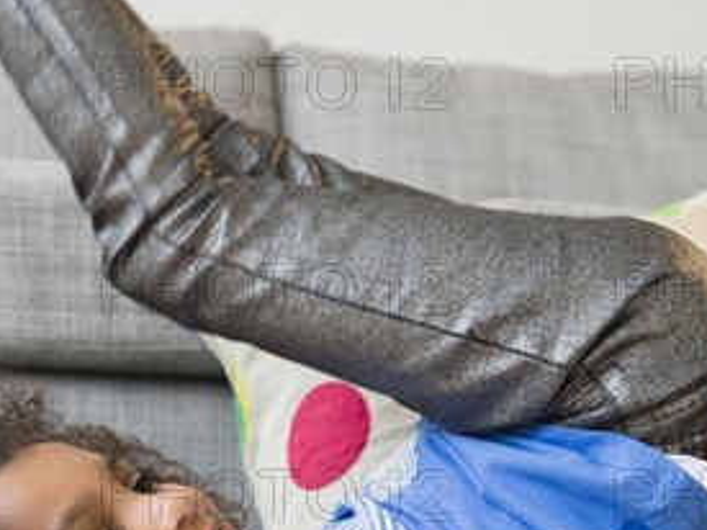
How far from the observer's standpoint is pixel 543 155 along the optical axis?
2092 millimetres

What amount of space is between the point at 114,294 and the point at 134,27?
373 millimetres

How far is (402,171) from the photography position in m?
2.00

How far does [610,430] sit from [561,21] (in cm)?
146

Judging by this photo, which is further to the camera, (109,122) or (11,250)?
(11,250)

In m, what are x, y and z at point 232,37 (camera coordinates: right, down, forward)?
(-0.17, -0.31, 2.11)

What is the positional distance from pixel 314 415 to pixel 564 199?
0.76m

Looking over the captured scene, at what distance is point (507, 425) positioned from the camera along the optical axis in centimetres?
116

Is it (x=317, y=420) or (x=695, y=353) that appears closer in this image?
(x=695, y=353)

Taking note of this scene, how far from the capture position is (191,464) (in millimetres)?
1512

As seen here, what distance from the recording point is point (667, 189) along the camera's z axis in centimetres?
213

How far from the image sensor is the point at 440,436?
1.23 m

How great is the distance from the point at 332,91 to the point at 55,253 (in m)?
0.68

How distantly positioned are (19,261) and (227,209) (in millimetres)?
403

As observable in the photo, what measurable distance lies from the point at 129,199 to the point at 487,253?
268 millimetres

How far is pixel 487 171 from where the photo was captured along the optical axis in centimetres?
205

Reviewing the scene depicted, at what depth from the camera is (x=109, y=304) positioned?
1484 mm

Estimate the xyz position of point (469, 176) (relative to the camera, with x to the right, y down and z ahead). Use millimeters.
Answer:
(153, -117, 2025)

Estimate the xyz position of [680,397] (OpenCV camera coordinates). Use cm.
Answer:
(24, 10, 110)

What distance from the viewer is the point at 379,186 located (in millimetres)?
1322
